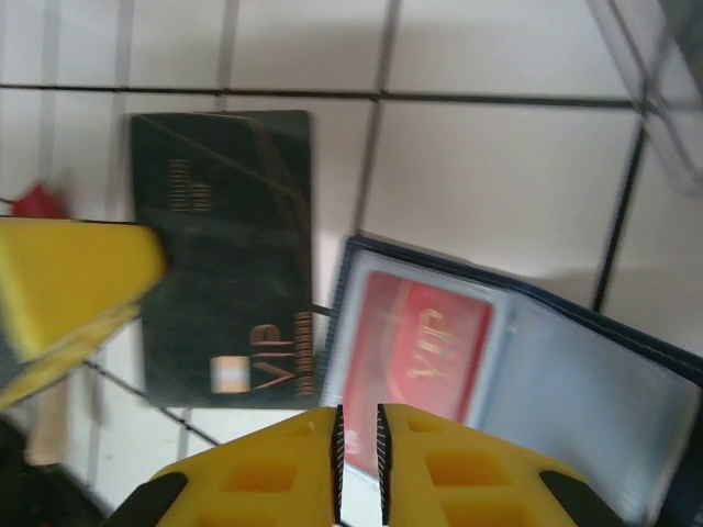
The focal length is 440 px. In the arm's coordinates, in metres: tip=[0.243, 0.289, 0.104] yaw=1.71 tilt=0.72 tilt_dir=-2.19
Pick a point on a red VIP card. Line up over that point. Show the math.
Red VIP card: pixel (421, 332)
Spot straight below the gripper: (476, 360)
Offset right in the image ≈ -0.022 m
Offset up in the image ≈ 0.009 m
Image right, in the arm's axes = (cos(yaw), sin(yaw)) = (cos(1.71), sin(1.71)) = (-0.139, 0.990)
Image up, in the arm's axes = (-sin(yaw), cos(yaw)) = (-0.990, -0.139)
Move = offset right × image right + offset up × image up = -0.022 × (-0.139, 0.990) + 0.009 × (-0.990, -0.139) = (-0.006, -0.023) m
Target = tip + move = (0.243, 0.289) + (-0.006, -0.023) = (0.237, 0.266) m
Distance to move = √((-0.006)² + (-0.023)²) = 0.024 m
Lined up before moving (within 0.02 m)? 0.024 ≥ 0.02, so no
